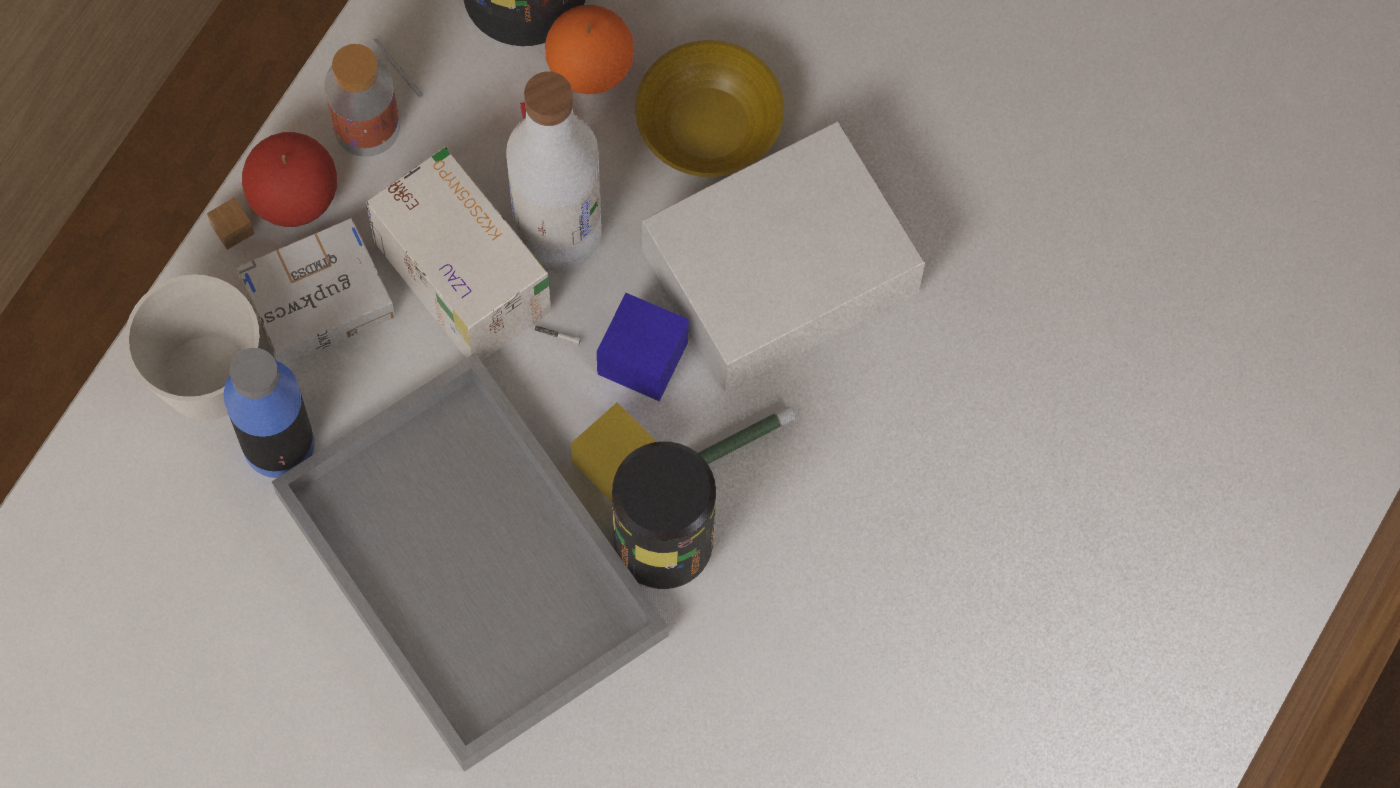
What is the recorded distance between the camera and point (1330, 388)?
89.30 inches

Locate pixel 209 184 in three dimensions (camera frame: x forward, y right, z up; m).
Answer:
(2.960, -0.436, 0.186)

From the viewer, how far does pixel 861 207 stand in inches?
88.41

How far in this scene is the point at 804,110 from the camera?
2.330 m

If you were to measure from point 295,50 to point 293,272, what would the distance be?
31.02 inches

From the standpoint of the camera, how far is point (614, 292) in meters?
2.284

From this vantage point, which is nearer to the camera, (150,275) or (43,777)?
(43,777)

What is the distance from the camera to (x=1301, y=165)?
232.2 centimetres

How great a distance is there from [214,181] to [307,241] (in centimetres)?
72.3

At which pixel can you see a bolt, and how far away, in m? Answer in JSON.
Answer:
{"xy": [559, 335], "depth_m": 2.268}

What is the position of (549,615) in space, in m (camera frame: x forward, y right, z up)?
(2.206, -0.100, -0.147)

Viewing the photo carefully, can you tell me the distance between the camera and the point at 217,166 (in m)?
2.966

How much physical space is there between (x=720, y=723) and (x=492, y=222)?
365 millimetres

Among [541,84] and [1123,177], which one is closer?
[541,84]

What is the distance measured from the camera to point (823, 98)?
7.655 feet

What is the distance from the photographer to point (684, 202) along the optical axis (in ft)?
7.365

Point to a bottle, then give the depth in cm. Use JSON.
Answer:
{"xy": [267, 413], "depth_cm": 212.8}

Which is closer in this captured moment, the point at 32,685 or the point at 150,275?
the point at 32,685

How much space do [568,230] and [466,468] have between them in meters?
0.174
